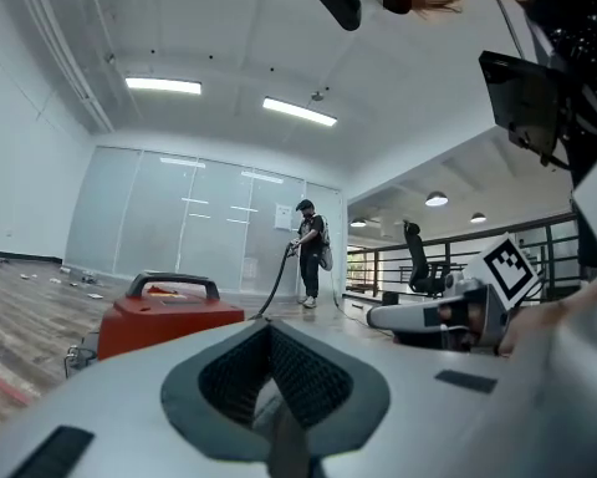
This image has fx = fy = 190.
1. Which is closer to the camera if you compare the spot at pixel (346, 206) and the spot at pixel (397, 141)? Reply in plain English.
Between the spot at pixel (346, 206) and the spot at pixel (397, 141), the lens is nearest to the spot at pixel (397, 141).
2. What distance separates the spot at pixel (346, 206) from the spot at pixel (270, 131)? Reply in plain English.
The spot at pixel (270, 131) lies at a distance from the spot at pixel (346, 206) of about 2.33 m.
3. From the camera, how far is the spot at pixel (358, 184)? Reply in plain English.
Seen from the camera, the spot at pixel (358, 184) lies at a depth of 3.94 m.
4. Find the depth of the spot at pixel (422, 314). Reply in plain English.
As far as I can tell, the spot at pixel (422, 314) is 0.19 m from the camera.
